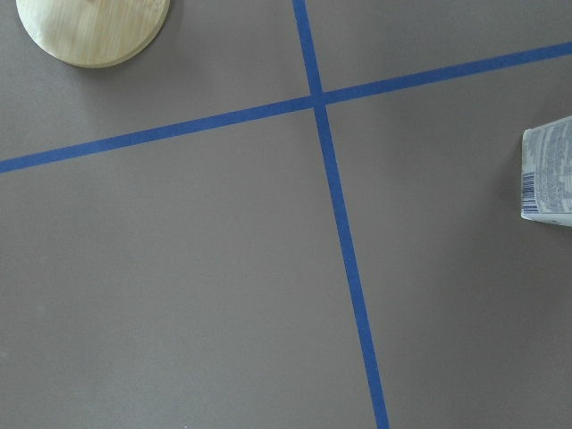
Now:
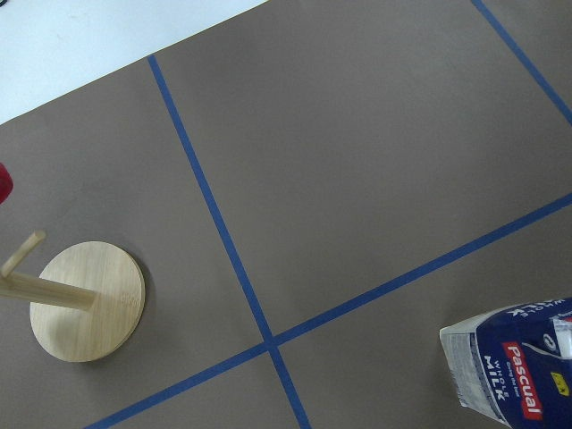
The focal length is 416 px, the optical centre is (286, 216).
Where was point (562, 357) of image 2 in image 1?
out of view
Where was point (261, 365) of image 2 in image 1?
[301, 121]
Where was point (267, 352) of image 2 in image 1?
[311, 109]
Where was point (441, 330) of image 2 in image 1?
[527, 130]
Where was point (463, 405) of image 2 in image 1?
[525, 216]
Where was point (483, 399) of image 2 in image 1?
out of view
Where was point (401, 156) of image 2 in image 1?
out of view
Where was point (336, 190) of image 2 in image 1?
out of view
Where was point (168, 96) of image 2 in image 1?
out of view
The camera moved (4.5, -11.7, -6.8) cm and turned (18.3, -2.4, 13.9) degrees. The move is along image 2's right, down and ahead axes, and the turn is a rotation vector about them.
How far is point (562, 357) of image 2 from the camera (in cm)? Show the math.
In image 1: out of view, so can't triangulate
Depth by eye ≈ 21.0 cm
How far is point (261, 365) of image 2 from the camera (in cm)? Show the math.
In image 1: (301, 121)
Lens distortion: small
Without the rotation = (301, 121) rotated by (-18.3, 2.4, -13.9) degrees = (311, 251)
Shift in y = 251 − 365 = -114 px
Pixels from centre = 251 − 216 = 35 px
Depth = (focal length × move down − pixels from centre × move ahead) / shift = (416 × (-11.7) − 35 × (-6.8)) / (-114) = (-4867.2 − (-238)) / (-114) = -4629.2 / (-114) = 40.6 cm
